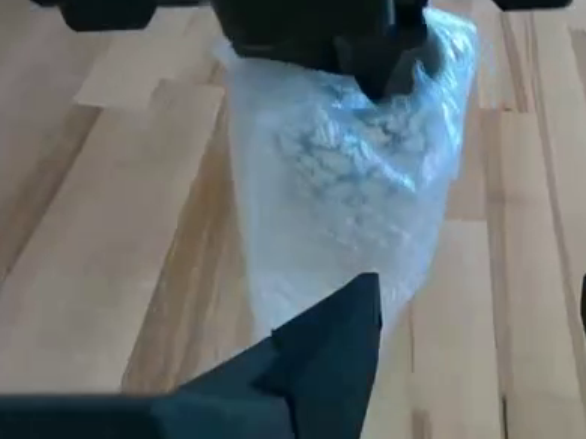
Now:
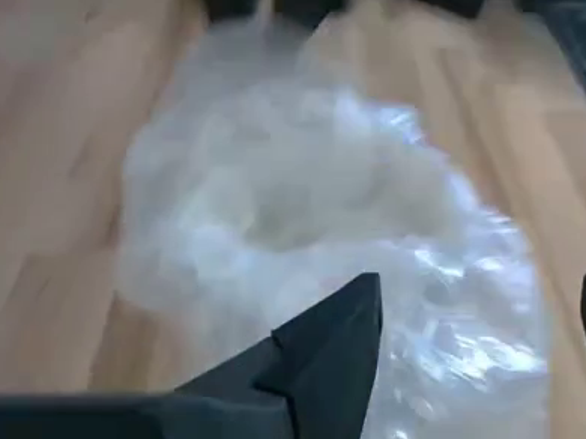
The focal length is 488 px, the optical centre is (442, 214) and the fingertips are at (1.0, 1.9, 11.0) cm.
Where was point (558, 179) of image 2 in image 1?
[571, 88]
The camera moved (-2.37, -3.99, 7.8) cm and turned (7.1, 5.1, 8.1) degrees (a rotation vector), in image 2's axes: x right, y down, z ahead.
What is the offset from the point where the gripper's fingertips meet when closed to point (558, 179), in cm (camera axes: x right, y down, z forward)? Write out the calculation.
Same point in image 1: (571, 88)
Lens distortion: small
Without the rotation = (571, 88) rotated by (-7.1, -5.1, -8.1) degrees = (509, 139)
Parallax in x = 509 - 558 = -49 px
Pixels from centre = 509 - 442 = 67 px
Depth = (focal length * move right - pixels from centre * move ahead) / parallax = (488 * (-2.37) - 67 * 7.8) / (-49) = (-1156.56 - 522.6) / (-49) = -1679.16 / (-49) = 34.3 cm
Right of the camera = (x - centre x) * depth / focal length = (558 - 442) * 34.3 / 488 = 8.2 cm
Down from the camera = (y - centre y) * depth / focal length = (179 - 214) * 34.3 / 488 = -2.5 cm
From the fingertips = (right, down, depth) - fingertips = (8.2, -2.5, 34.3) - (1.0, 1.9, 11.0) = (7.2, -4.4, 23.3) cm
Between the fingers? no
